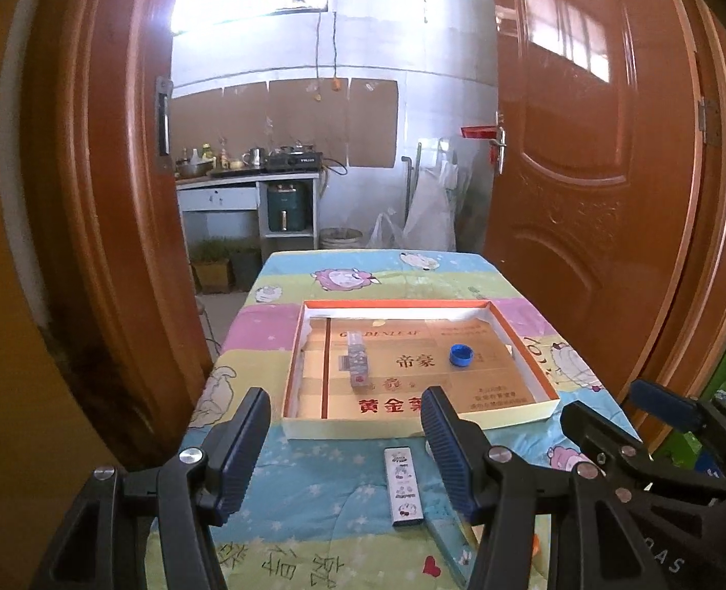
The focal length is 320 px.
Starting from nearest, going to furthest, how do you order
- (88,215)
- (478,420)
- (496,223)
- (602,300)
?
(88,215) → (478,420) → (602,300) → (496,223)

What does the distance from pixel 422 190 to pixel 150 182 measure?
161.7 centimetres

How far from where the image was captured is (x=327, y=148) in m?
2.013

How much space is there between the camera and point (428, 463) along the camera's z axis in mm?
261

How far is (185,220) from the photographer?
169.1 cm

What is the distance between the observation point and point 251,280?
195.3 centimetres

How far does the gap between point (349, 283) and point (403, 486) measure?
1.368ft

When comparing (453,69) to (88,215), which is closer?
(88,215)

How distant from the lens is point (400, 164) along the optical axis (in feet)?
6.894

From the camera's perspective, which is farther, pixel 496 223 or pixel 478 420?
pixel 496 223

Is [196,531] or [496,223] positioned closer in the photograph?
[196,531]

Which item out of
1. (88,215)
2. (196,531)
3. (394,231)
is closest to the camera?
(196,531)

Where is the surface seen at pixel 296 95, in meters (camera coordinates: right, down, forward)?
(-0.438, -1.386, 1.830)

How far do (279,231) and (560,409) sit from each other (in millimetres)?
1763

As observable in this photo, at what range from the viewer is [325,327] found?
0.457 metres

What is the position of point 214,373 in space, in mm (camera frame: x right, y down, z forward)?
(-182, 96, 349)

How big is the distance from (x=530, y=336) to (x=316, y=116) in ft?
6.665

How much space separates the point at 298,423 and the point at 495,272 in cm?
59.1

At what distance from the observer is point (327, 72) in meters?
1.770

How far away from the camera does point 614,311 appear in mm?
561

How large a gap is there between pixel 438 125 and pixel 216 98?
5.283 ft

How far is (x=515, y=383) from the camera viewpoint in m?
0.356

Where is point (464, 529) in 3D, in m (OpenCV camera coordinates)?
(0.084, 0.186, 0.191)
